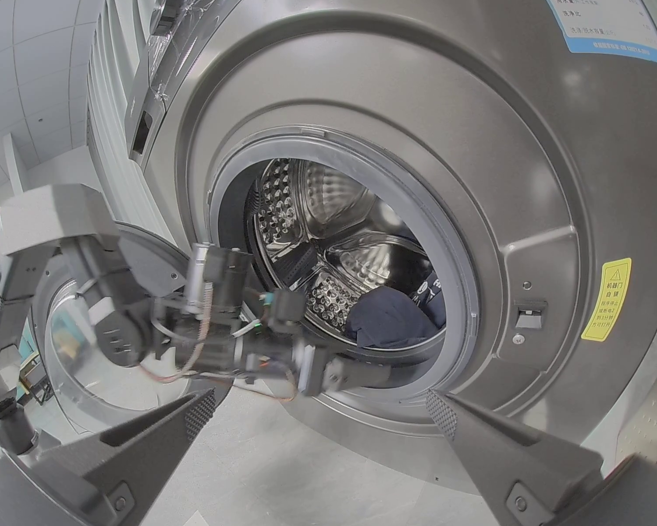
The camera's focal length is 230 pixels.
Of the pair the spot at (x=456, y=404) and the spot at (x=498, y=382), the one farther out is the spot at (x=498, y=382).
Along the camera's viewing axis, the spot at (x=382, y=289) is 17 inches out.
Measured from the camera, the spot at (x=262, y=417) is 25 inches away.
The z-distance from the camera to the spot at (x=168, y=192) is 12 inches.
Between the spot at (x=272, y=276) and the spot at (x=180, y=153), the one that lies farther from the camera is the spot at (x=272, y=276).
